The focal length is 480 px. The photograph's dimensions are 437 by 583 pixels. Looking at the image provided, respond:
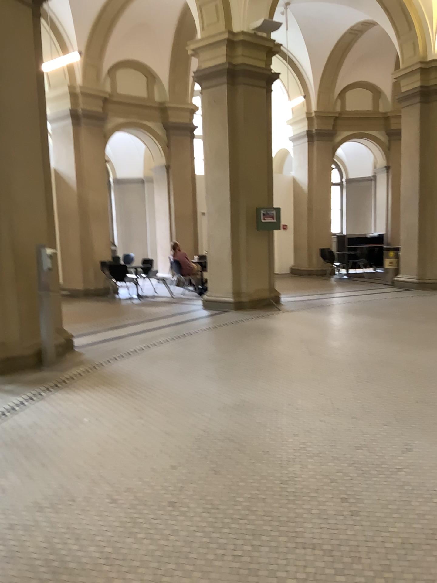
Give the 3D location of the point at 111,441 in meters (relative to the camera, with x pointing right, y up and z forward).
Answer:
(-0.74, -1.04, 3.32)

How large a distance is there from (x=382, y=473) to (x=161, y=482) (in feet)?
4.15

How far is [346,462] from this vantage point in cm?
292

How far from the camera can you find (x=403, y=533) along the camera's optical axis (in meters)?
2.26

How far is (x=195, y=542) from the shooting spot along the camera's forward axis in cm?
223

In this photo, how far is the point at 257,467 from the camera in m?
2.91

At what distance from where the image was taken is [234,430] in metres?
3.44

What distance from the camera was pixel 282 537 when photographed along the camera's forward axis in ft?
7.36

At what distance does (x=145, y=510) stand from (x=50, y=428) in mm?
1401

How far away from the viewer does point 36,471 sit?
9.67 ft

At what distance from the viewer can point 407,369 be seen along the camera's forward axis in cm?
468

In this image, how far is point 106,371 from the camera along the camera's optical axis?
193 inches

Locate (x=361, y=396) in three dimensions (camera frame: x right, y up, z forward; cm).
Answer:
(119, -89, 404)

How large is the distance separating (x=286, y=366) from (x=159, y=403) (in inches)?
58.2

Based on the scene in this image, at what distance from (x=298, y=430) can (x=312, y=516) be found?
3.39 feet

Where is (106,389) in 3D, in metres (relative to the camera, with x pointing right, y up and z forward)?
(-1.02, -0.90, 4.38)
